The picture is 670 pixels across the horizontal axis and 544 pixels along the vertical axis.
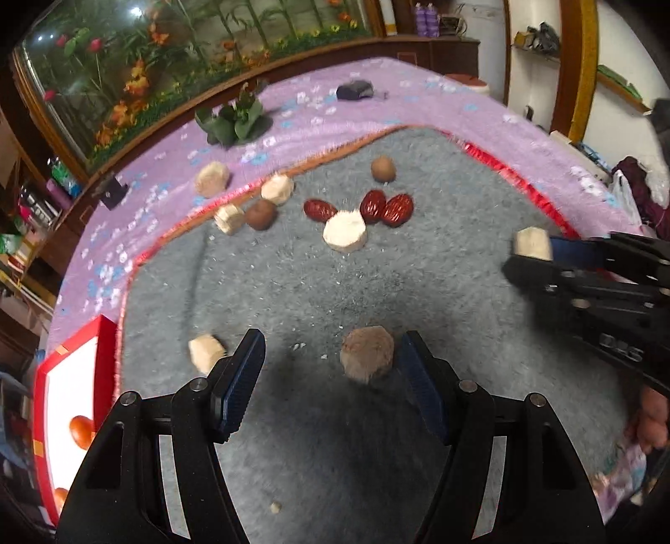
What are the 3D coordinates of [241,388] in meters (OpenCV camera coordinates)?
(-0.031, 0.040, 0.079)

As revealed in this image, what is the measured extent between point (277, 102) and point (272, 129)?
15.1 cm

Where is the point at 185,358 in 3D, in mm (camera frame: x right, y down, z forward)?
(-108, 63, 162)

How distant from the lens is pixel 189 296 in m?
0.193

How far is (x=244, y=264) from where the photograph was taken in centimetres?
19.8

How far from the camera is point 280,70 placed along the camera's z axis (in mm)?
950

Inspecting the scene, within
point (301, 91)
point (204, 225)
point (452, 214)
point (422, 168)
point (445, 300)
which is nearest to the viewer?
point (445, 300)

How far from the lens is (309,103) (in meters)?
0.383

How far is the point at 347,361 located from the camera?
4.97 inches

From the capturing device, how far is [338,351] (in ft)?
0.476

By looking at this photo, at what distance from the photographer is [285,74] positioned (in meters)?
0.974

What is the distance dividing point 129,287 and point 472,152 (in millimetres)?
381

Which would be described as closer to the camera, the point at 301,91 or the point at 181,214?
the point at 181,214

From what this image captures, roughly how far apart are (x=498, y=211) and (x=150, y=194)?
489mm

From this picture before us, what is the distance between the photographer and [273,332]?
161mm

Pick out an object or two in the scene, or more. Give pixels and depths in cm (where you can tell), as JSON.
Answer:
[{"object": "red-rimmed white tray", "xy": [101, 334]}, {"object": "white cut chunk", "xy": [345, 231], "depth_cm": 17.3}, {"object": "orange fruit", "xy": [81, 432]}]

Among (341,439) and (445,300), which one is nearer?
(341,439)

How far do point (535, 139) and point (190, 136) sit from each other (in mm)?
652
